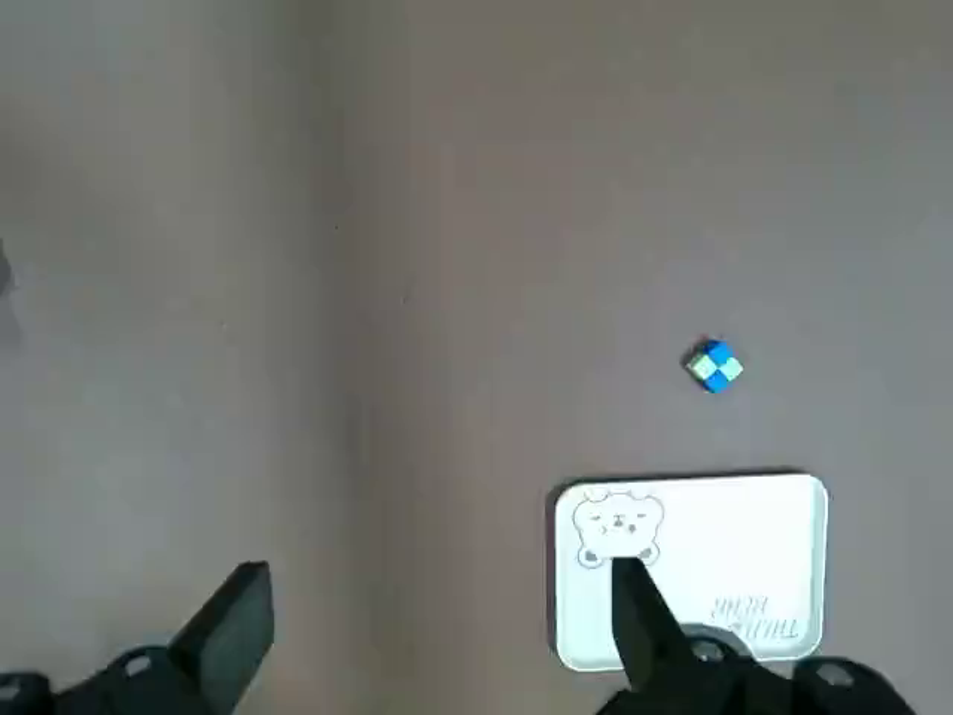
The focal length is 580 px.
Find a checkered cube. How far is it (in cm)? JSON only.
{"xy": [712, 364], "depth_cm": 60.6}
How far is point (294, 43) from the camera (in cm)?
57.0
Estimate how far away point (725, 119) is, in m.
0.596
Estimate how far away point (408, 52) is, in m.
0.575
